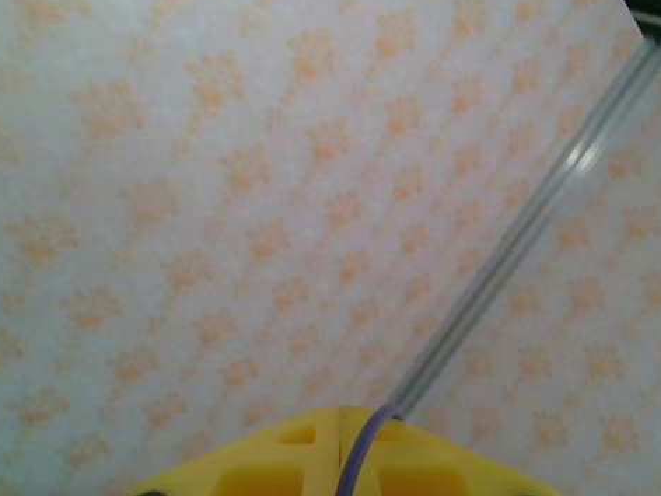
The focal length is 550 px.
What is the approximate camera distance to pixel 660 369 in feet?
2.303

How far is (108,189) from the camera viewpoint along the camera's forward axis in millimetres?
469

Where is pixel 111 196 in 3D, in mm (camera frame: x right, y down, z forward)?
(-189, -44, 473)

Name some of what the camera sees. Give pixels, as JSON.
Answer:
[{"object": "dark purple cable", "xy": [355, 460]}]

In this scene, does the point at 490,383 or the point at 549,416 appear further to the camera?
the point at 490,383

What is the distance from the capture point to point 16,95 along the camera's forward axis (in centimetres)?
39.1

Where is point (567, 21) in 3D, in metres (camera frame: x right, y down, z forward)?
(0.292, -0.278, 0.664)

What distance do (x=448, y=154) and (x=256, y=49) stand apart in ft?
0.993

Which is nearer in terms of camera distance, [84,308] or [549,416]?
[84,308]

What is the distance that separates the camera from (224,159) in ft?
1.683

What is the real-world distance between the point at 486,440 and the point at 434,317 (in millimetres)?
198

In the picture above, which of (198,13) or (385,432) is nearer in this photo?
(385,432)

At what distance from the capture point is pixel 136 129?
45.3 cm

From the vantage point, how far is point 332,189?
60.8cm

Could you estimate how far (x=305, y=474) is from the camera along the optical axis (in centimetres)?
7.1

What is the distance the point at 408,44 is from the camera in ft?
1.816

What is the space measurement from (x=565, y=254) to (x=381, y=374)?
1.099 feet

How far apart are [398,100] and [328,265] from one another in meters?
0.212
